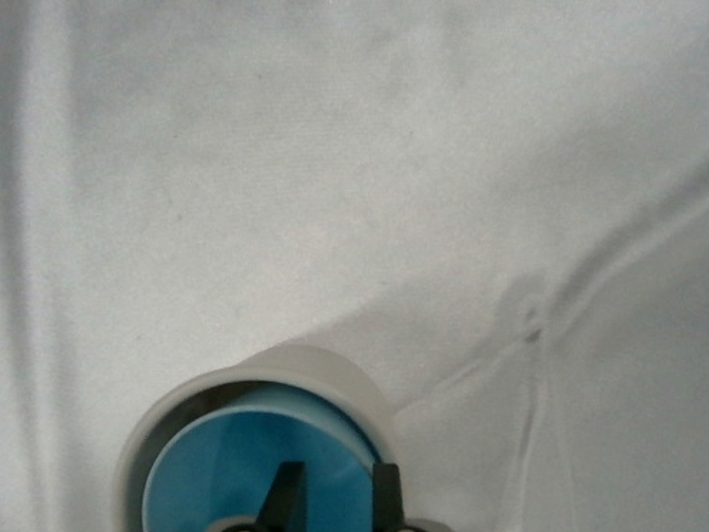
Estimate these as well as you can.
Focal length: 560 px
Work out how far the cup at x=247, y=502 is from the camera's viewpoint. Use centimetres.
Around 18.3 centimetres.

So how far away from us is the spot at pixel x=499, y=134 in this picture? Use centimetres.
Around 24.9 centimetres.

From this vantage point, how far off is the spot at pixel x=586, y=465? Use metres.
Around 0.243 metres.

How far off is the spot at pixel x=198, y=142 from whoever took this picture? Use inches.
Around 10.3 inches.

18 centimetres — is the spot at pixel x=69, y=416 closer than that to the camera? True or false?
False.

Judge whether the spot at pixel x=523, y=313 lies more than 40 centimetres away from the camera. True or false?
False.

